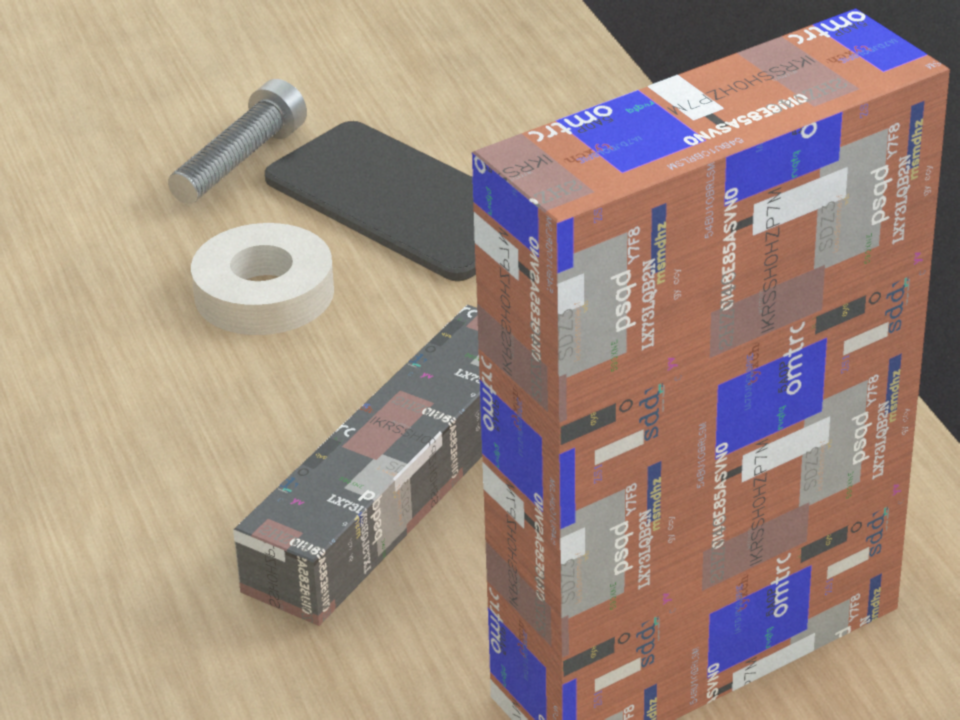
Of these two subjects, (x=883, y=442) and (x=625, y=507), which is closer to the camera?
(x=625, y=507)

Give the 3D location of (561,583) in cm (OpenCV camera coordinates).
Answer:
(3.1, 8.5, 98.7)

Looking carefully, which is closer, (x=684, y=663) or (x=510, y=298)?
(x=510, y=298)

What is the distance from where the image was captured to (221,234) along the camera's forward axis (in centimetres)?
133.4

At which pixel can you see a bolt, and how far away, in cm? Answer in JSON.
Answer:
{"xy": [240, 139], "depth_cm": 139.9}

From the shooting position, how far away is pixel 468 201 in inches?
53.97

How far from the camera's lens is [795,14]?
2.13 metres

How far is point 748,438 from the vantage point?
3.296ft

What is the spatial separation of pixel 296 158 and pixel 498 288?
1.592 ft

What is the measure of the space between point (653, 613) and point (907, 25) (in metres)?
1.02

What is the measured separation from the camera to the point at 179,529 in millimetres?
1180

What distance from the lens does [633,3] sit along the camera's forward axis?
2475mm

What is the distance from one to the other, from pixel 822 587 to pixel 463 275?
316mm

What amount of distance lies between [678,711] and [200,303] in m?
0.37

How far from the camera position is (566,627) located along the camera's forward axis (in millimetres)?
1003

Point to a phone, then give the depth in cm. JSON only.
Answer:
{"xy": [385, 195], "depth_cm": 137.7}

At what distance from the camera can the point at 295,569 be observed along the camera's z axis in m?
1.11

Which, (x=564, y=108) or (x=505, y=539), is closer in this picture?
(x=505, y=539)

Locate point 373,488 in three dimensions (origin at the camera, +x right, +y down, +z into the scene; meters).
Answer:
(-0.047, 0.057, 1.139)
